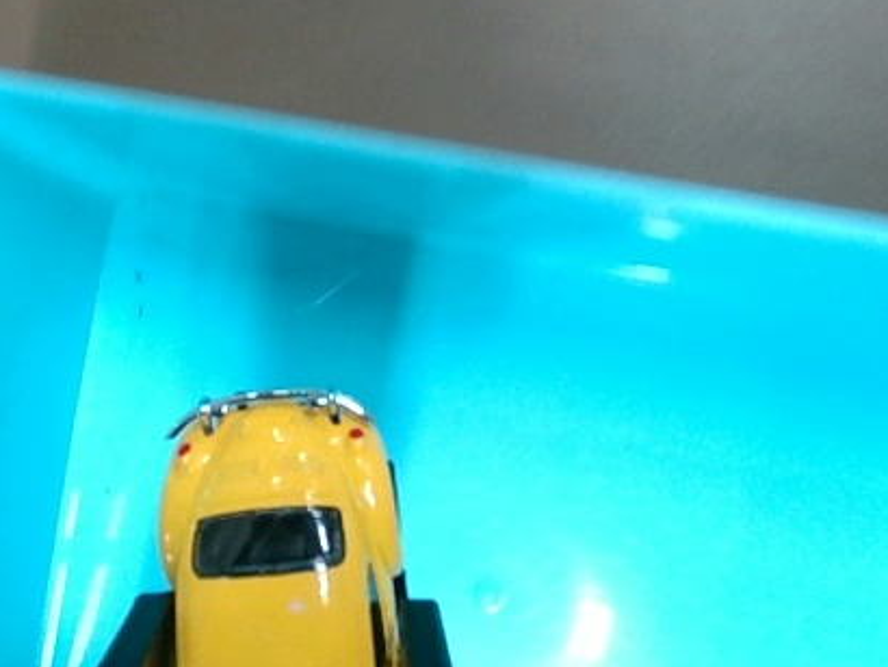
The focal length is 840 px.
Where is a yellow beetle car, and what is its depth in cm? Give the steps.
Location: (278, 512)
Edges: (178, 627), (397, 621)
Apparent span = sqrt((397 - 178)**2 + (627 - 621)**2) = 219 px
Actual span ~ 3.8 cm
Distance = focal length * actual span / apparent span = 840 * 3.8 / 219 = 14.6 cm
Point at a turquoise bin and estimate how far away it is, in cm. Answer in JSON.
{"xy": [704, 429], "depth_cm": 26.2}
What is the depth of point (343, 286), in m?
0.276
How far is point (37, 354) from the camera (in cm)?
25.7
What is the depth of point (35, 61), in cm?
28.9
